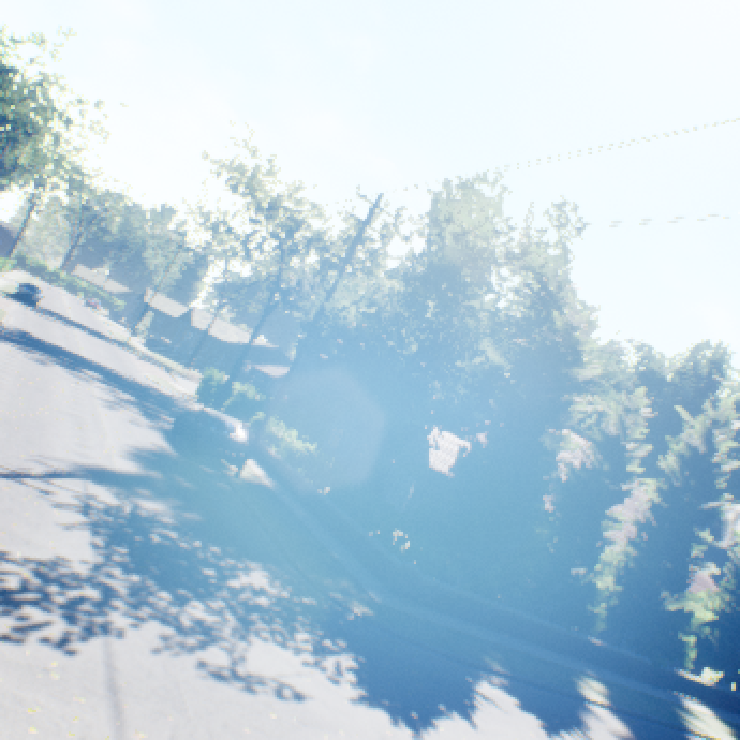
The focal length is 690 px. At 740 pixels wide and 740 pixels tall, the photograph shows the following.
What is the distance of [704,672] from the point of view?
34773 millimetres

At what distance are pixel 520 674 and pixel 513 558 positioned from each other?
168 inches

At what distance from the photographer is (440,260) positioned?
80.7 ft

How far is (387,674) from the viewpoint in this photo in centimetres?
1360

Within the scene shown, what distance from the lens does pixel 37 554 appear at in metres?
11.6

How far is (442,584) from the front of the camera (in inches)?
805

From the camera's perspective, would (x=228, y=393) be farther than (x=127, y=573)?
Yes

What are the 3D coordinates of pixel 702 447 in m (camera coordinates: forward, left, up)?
(26.69, -13.30, -3.03)

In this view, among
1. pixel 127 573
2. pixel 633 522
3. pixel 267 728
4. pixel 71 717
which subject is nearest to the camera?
pixel 71 717

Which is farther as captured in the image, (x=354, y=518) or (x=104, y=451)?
(x=354, y=518)

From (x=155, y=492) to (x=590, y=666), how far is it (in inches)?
588

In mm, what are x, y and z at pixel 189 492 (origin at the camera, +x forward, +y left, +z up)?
(20745, 5141, -3481)

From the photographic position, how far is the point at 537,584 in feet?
76.1

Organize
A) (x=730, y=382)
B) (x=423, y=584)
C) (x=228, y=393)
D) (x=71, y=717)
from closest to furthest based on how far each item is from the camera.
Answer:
1. (x=71, y=717)
2. (x=423, y=584)
3. (x=228, y=393)
4. (x=730, y=382)

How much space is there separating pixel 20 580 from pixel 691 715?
2136 centimetres

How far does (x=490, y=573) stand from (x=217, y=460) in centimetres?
1205

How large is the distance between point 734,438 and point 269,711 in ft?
251

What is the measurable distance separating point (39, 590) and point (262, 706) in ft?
11.8

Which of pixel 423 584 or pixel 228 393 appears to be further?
pixel 228 393

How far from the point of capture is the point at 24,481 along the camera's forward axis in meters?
14.9

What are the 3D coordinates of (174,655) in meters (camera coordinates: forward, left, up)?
(10.44, 2.75, -4.05)

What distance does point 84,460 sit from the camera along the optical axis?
18.7 m

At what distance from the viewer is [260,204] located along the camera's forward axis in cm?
4834
